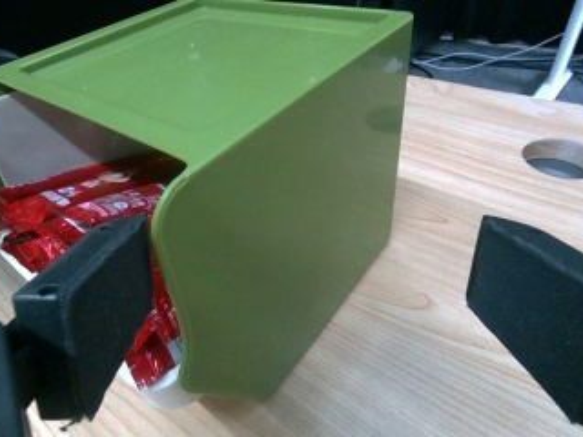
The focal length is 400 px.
Looking at this photo, is the surface at column 112, row 337 or the surface at column 441, row 22 farther from where the picture was taken?
Answer: the surface at column 441, row 22
Looking at this photo, is the surface at column 361, row 390 or the surface at column 115, row 284 farther from where the picture was taken?
Answer: the surface at column 361, row 390
Looking at this photo, is the surface at column 534, row 279 or the surface at column 463, row 70 farther from where the picture was taken?
Answer: the surface at column 463, row 70
Work out how far the surface at column 494, row 410 is from the camera's viewpoint. Report lengths in cm. Round it. Don't use digits.
Answer: seventeen centimetres
What's the as-the-crow-flies distance from the surface at column 494, row 410 to the surface at column 361, row 390? Report lengths in cm. Round it. Don't use digits.
Answer: five centimetres
